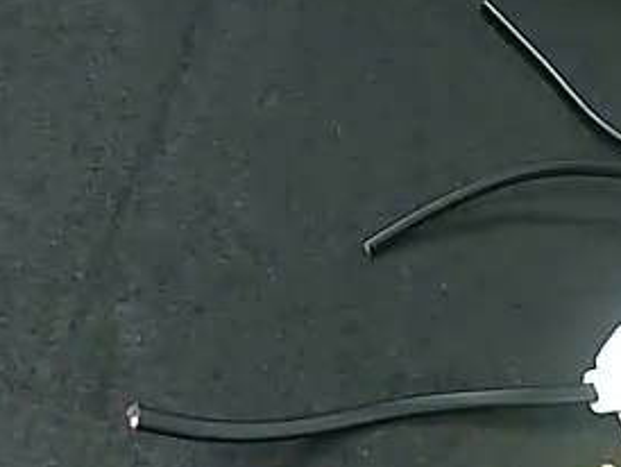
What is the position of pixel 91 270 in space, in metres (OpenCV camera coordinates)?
(-0.057, 0.010, 0.268)

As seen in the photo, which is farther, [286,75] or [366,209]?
[286,75]

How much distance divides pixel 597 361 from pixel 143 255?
0.405 ft

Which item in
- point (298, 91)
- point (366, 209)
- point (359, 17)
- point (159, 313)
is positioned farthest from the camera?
point (359, 17)

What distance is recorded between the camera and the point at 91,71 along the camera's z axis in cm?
31.1

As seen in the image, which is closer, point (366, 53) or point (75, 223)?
point (75, 223)

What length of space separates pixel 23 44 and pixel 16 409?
12.4 cm

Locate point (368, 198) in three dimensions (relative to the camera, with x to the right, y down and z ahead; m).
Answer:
(0.016, -0.010, 0.298)

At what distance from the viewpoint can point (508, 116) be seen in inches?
12.88

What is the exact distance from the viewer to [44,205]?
278 mm

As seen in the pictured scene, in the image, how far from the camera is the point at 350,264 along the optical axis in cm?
28.3

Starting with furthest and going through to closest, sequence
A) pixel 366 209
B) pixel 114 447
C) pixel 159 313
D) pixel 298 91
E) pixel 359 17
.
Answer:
pixel 359 17
pixel 298 91
pixel 366 209
pixel 159 313
pixel 114 447

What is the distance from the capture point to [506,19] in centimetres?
35.1

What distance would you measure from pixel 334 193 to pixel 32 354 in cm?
9.8

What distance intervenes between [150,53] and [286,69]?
42 mm

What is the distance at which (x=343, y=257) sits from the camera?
0.28 meters

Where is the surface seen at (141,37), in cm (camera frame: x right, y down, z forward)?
(-5.2, -6.0, 32.3)

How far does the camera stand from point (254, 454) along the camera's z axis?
24.3 cm

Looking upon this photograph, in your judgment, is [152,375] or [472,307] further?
[472,307]

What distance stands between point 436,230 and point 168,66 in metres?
0.10

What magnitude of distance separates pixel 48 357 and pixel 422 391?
0.10 m

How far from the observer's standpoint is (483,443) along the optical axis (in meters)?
0.26

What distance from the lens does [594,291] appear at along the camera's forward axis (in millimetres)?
290
